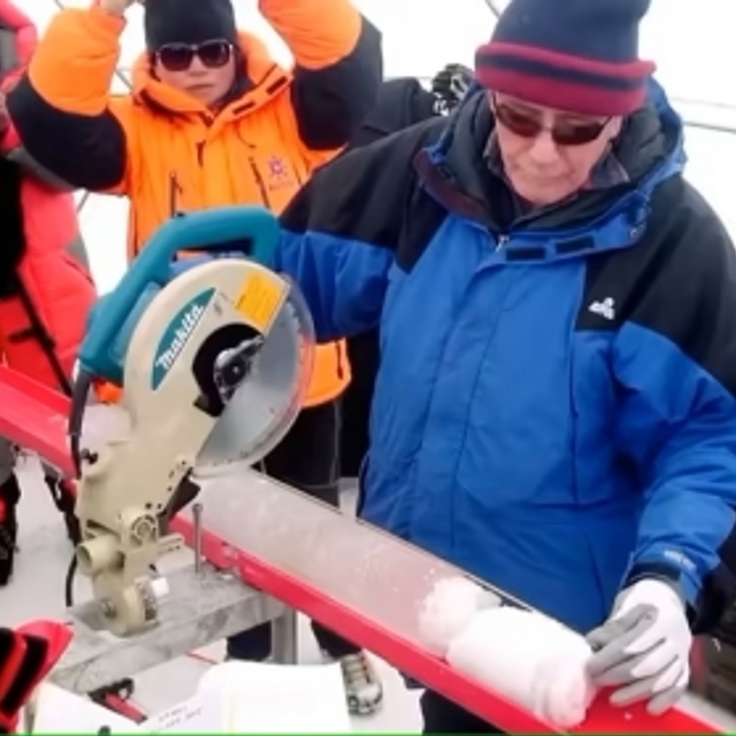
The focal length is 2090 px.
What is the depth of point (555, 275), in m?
2.691
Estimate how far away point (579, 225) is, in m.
2.681
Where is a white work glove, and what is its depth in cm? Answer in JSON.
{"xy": [644, 647], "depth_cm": 237.5}
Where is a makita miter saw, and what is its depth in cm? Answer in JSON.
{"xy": [180, 394], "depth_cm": 246.7}
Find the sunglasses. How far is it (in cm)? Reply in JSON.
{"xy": [555, 130], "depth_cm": 266.3}
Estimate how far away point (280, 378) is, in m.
2.581
